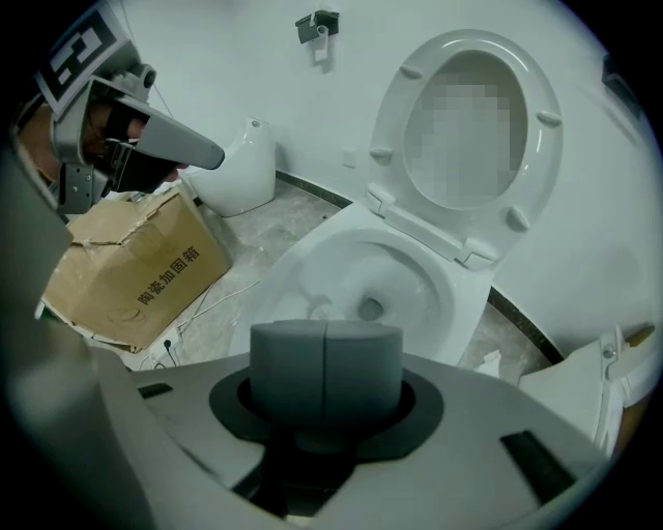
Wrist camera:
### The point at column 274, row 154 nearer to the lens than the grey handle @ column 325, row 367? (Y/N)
N

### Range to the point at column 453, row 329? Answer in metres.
around 0.196 m

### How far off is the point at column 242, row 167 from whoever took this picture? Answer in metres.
around 0.796 m

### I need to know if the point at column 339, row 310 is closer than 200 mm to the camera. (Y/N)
N

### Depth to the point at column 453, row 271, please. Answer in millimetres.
around 260 mm

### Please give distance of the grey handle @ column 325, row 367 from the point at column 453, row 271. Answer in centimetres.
around 31.9 cm

